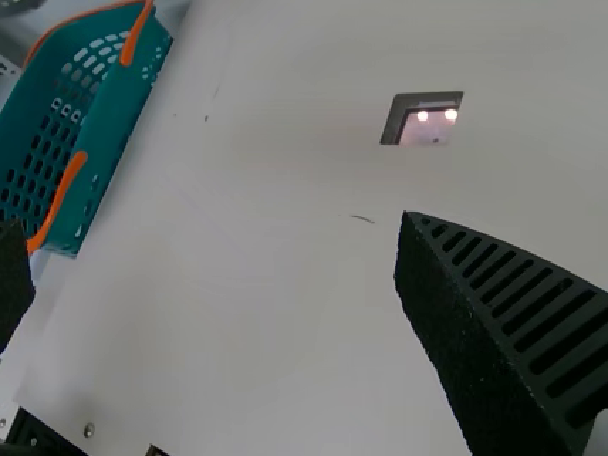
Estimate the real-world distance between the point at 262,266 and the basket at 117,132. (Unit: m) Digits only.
0.314
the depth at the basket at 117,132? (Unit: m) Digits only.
0.694
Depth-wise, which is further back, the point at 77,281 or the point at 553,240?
point at 77,281
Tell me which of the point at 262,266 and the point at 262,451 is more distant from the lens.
point at 262,266
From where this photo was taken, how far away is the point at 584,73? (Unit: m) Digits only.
0.424
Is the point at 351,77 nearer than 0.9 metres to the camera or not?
yes
